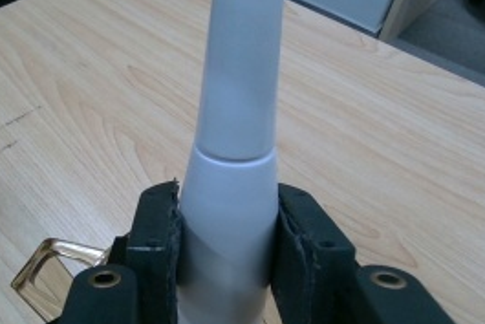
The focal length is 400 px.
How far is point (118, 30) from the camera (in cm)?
36.0
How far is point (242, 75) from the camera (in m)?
0.076
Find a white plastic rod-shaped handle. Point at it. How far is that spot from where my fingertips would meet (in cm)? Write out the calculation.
Where the fingertips would meet: at (219, 213), depth ≈ 11.2 cm
White plastic rod-shaped handle: at (231, 198), depth ≈ 8.3 cm
Ahead = object depth − fingertip depth = 8.3 − 11.2 = -2.9 cm
Right of the fingertips ≈ 0.0 cm
Down from the fingertips ≈ -0.5 cm
Distance = √(ahead² + right² + down²) = √((-2.9)² + 0.0² + (-0.5)²) = 2.9 cm
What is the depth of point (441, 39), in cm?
132.8
